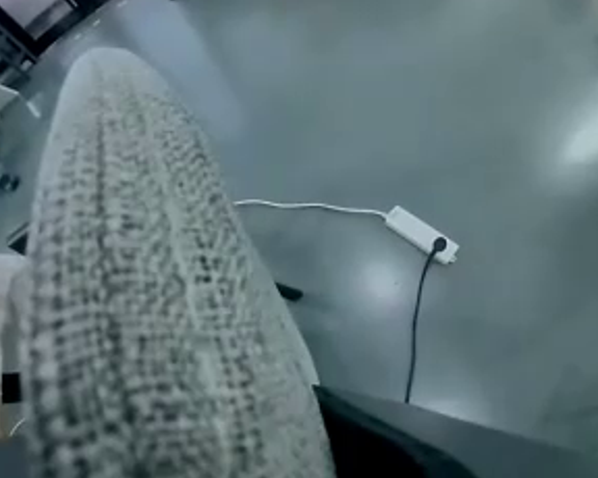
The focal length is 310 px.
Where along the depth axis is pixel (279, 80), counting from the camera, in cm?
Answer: approximately 116.8 centimetres
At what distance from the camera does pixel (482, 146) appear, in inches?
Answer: approximately 33.7 inches
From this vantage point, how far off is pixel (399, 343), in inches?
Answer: approximately 29.0 inches
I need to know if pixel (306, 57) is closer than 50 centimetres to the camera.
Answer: no
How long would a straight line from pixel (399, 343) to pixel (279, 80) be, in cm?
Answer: approximately 103.8 centimetres
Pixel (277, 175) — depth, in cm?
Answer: approximately 100.1 centimetres
